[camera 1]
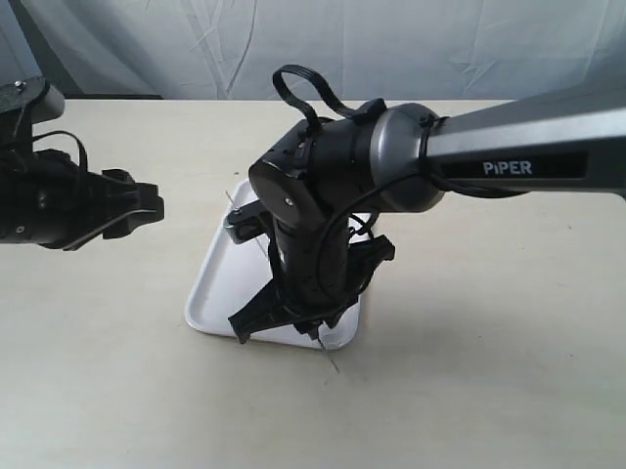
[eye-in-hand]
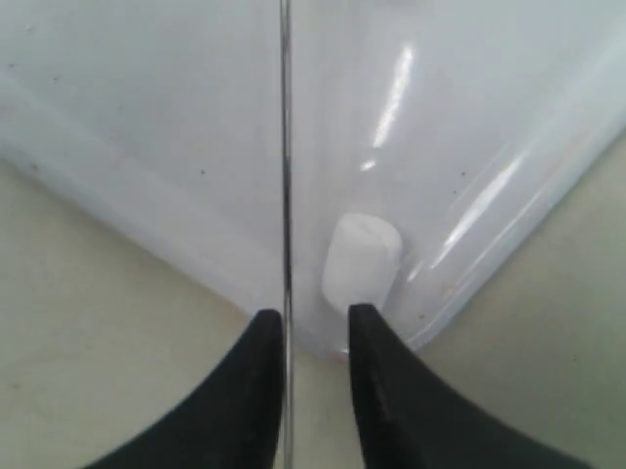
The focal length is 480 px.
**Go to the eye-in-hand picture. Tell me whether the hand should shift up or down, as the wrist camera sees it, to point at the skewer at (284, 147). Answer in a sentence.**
Seen from the hand camera, aiming at the skewer at (284, 147) calls for a shift up.

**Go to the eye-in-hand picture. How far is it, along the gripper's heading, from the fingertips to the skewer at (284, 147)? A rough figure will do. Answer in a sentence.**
Projected onto the approach axis, the distance from the fingertips to the skewer at (284, 147) comes to 4 centimeters.

